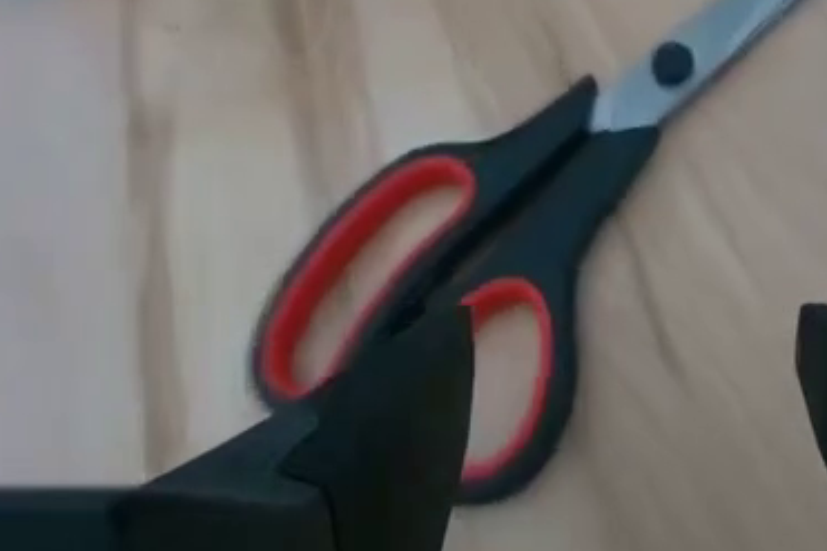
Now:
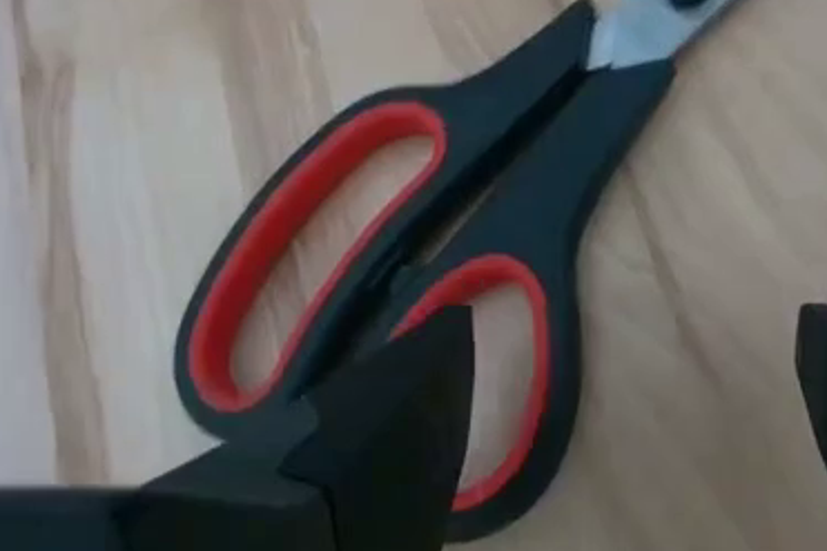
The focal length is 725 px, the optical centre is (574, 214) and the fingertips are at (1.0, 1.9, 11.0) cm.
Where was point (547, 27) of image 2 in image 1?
[558, 99]
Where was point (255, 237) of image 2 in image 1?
[314, 265]
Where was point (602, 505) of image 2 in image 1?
[596, 495]
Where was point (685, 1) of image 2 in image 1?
[668, 79]
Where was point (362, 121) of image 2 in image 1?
[405, 171]
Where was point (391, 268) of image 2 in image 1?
[426, 289]
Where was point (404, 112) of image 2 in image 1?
[440, 164]
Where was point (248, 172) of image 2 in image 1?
[312, 213]
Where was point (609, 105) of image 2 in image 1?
[606, 161]
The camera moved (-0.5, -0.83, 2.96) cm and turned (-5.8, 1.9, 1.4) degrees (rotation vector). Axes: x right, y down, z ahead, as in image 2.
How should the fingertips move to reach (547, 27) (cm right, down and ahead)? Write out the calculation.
Same point in image 1: (558, 99)
Lens distortion: small
Corrected for the turn = (558, 99) rotated by (5.8, -1.9, -1.4) degrees = (530, 23)
Shift in x = 530 - 547 = -17 px
Pixels from centre = 530 - 574 = -44 px
Depth = (focal length * move right - pixels from centre * move ahead) / shift = (725 * (-0.5) - (-44) * 2.96) / (-17) = (-362.5 - (-130.24)) / (-17) = -232.26 / (-17) = 13.7 cm
Right of the camera = (x - centre x) * depth / focal length = (547 - 574) * 13.7 / 725 = -0.5 cm
Down from the camera = (y - centre y) * depth / focal length = (27 - 214) * 13.7 / 725 = -3.5 cm
Offset = (right, down, depth) - fingertips = (-0.5, -3.5, 13.7) - (1.0, 1.9, 11.0) = (-1.5, -5.4, 2.7) cm
Between the fingers? no
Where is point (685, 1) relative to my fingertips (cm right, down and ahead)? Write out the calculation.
Same point in image 1: (668, 79)
Lens distortion: small
Corrected for the turn = (668, 79) rotated by (5.8, -1.9, -1.4) degrees = (641, 0)
Shift in x = 641 - 685 = -44 px
Pixels from centre = 641 - 574 = 67 px
Depth = (focal length * move right - pixels from centre * move ahead) / shift = (725 * (-0.5) - 67 * 2.96) / (-44) = (-362.5 - 198.32) / (-44) = -560.82 / (-44) = 12.7 cm
Right of the camera = (x - centre x) * depth / focal length = (685 - 574) * 12.7 / 725 = 1.9 cm
Down from the camera = (y - centre y) * depth / focal length = (1 - 214) * 12.7 / 725 = -3.7 cm
Offset = (right, down, depth) - fingertips = (1.9, -3.7, 12.7) - (1.0, 1.9, 11.0) = (0.9, -5.6, 1.7) cm
Between the fingers? no
